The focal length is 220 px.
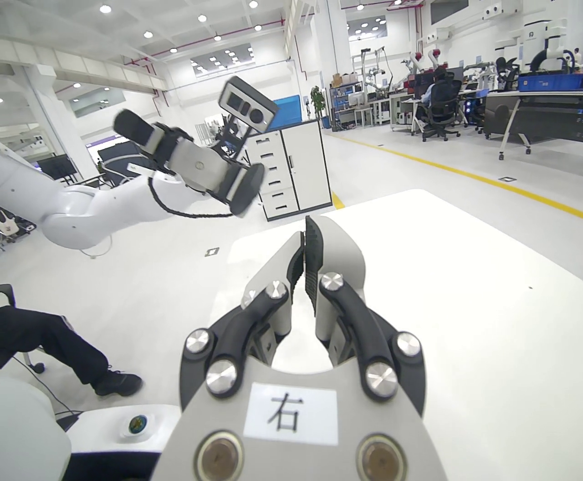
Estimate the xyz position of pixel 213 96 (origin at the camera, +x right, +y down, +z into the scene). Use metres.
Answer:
(-2.070, -3.342, 5.450)

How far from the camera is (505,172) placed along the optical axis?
195.4 centimetres

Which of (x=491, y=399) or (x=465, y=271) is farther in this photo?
(x=465, y=271)

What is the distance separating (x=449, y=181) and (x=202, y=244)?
2573 mm

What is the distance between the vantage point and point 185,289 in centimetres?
167.8

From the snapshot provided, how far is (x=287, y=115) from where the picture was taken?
192.6 centimetres

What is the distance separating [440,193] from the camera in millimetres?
1974

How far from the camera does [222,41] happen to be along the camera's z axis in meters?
5.086

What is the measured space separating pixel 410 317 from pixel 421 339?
0.034 metres

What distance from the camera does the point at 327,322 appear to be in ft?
0.286

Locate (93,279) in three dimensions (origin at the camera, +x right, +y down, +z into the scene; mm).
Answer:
(-2127, 558, 2149)

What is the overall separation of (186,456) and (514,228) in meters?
1.945

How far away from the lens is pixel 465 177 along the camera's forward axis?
6.878 ft

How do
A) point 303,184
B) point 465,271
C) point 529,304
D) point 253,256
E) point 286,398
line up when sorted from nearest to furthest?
point 286,398
point 529,304
point 465,271
point 253,256
point 303,184

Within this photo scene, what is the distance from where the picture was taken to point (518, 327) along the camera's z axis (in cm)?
24.5

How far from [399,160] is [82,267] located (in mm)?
4284

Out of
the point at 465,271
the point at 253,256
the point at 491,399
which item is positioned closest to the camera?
the point at 491,399

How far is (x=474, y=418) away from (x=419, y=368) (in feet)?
0.775

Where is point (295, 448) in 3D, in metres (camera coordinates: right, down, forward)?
(0.000, 0.047, 0.043)

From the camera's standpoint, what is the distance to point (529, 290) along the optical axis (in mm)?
277

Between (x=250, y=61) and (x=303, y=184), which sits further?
(x=250, y=61)

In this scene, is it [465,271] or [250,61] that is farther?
[250,61]

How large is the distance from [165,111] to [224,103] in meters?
6.835
